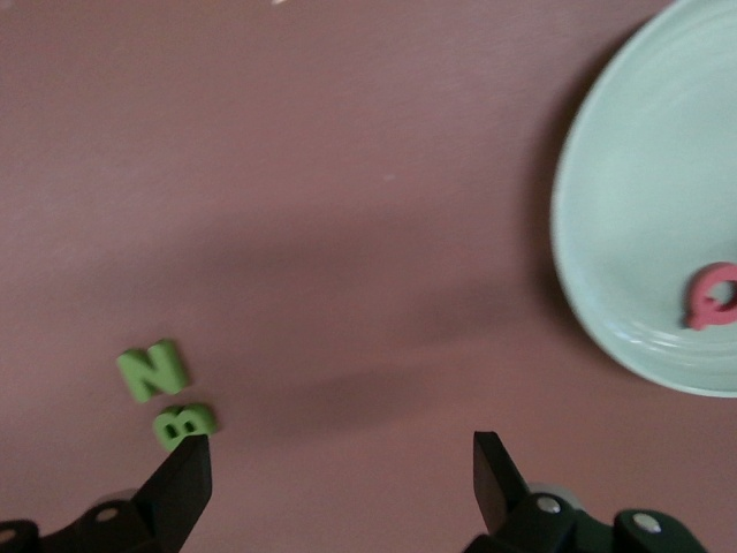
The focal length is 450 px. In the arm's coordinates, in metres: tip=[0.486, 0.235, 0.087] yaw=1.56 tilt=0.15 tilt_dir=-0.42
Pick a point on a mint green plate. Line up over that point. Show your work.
Mint green plate: at (646, 195)
Spot straight below the gripper: (359, 344)
Gap right in the picture ≈ 0.145 m
Gap up in the picture ≈ 0.084 m
Picture right, in the arm's axes = (cos(yaw), sin(yaw)) = (cos(1.56), sin(1.56)) = (0.011, 1.000)
Picture up, in the arm's axes = (-sin(yaw), cos(yaw)) = (-1.000, 0.011)
Move = gap right × picture right + gap up × picture up = 0.145 × (0.011, 1.000) + 0.084 × (-1.000, 0.011) = (-0.082, 0.146) m
Target = tip + move = (0.486, 0.235) + (-0.082, 0.146) = (0.404, 0.381) m
Distance to move = √((-0.082)² + 0.146²) = 0.167 m
Lined up already (within 0.02 m)? 0.167 ≥ 0.02, so no
